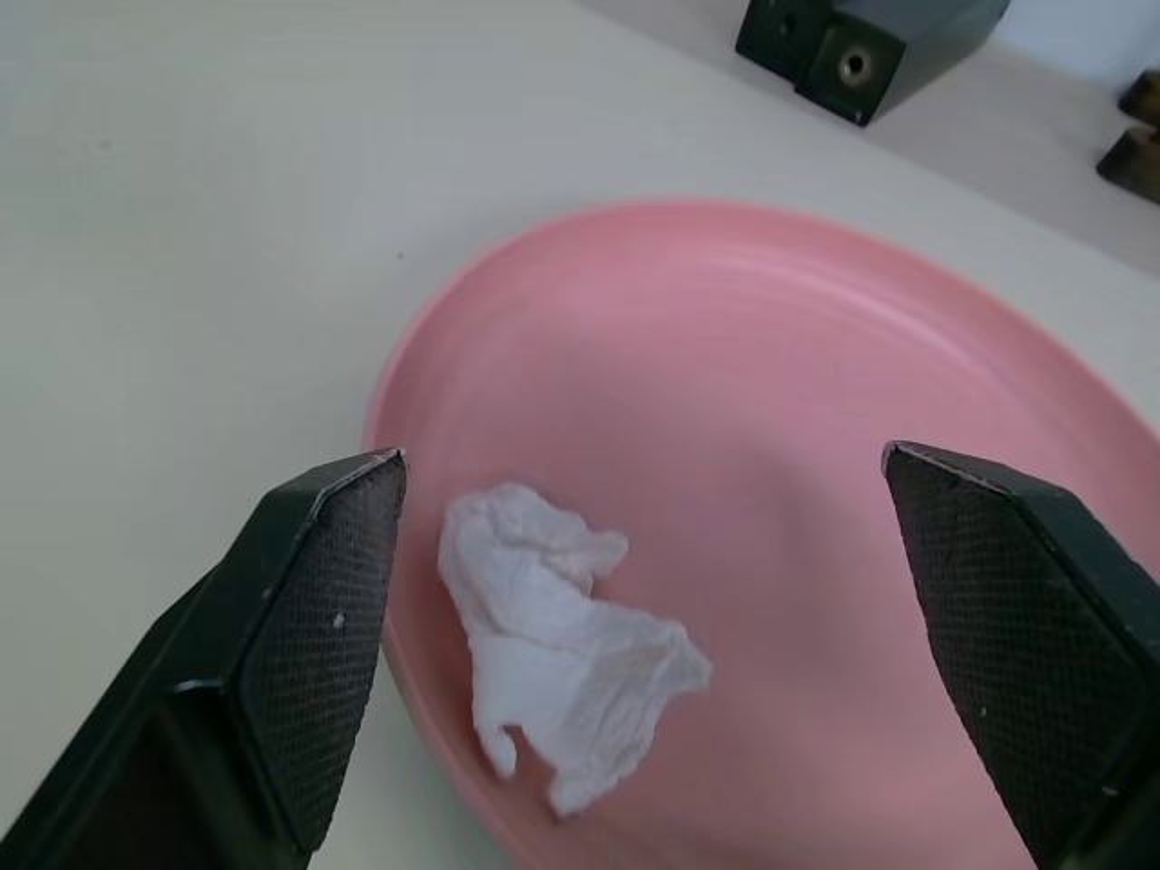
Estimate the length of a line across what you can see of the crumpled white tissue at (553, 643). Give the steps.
Actual span ≈ 6.2 cm
Opposite edges: (457, 501), (637, 766)
Span in the image = √((637 - 457)² + (766 - 501)²) = 320 px
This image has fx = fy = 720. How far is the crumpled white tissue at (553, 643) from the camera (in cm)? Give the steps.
Distance = focal length × actual span / span in the image = 720 × 6.2 / 320 = 13.9 cm
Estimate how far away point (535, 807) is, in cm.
11.5
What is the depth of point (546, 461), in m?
0.17
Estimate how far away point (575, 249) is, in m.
0.20
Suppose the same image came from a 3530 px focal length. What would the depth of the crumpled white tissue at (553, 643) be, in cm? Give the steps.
Distance = focal length × actual span / span in the image = 3530 × 6.2 / 320 = 68.4 cm
